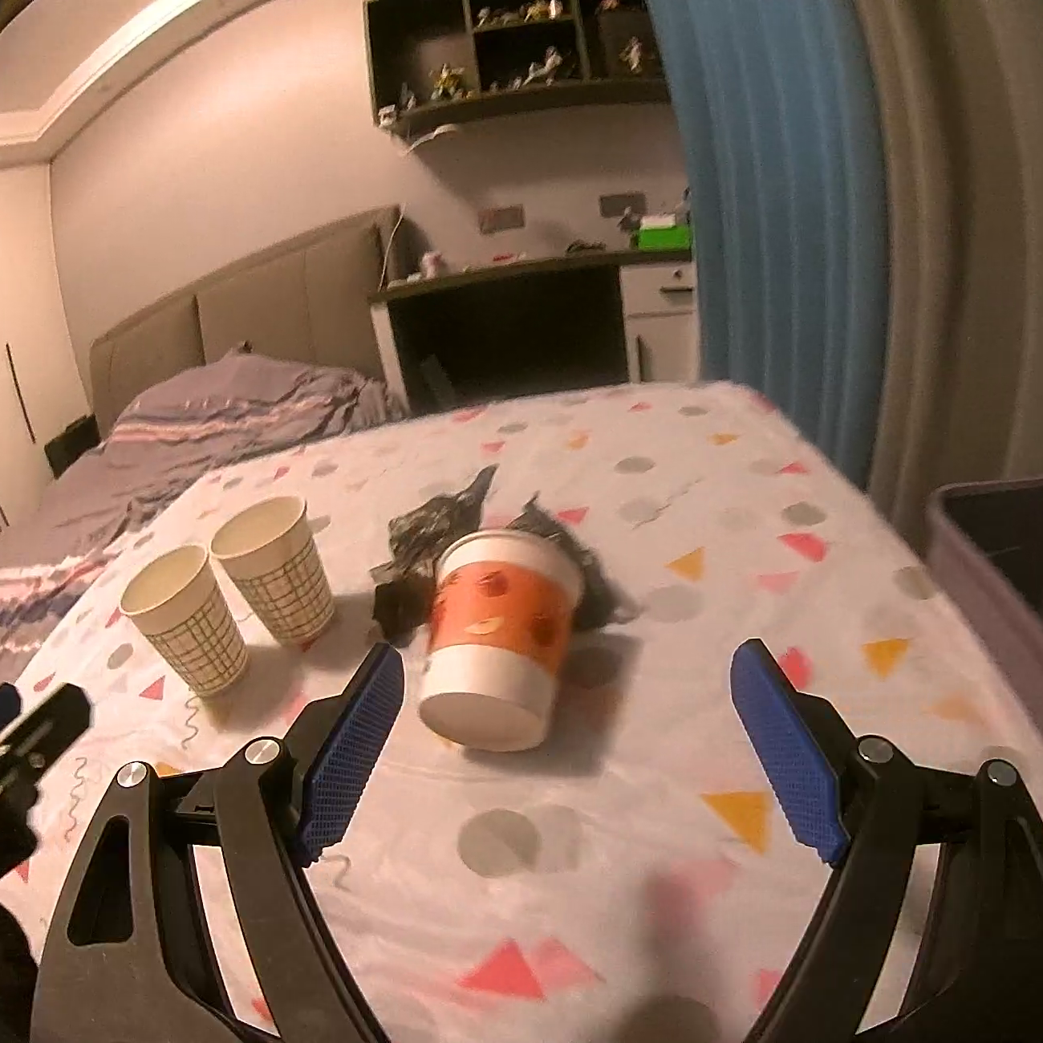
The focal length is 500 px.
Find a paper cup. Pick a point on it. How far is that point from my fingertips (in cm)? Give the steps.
Where the fingertips would meet: pixel (569, 662), depth: about 12.9 cm
Paper cup: pixel (508, 595), depth: about 20.3 cm
Ahead = object depth - fingertip depth = 20.3 - 12.9 = 7.4 cm
Right of the fingertips: about -2.5 cm
Down from the fingertips: about -0.8 cm
Distance = sqrt(ahead^2 + right^2 + down^2) = sqrt(7.4^2 + (-2.5)^2 + (-0.8)^2) = 7.9 cm
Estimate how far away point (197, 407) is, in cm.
132.1
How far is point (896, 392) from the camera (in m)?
0.442
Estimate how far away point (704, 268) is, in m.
1.098
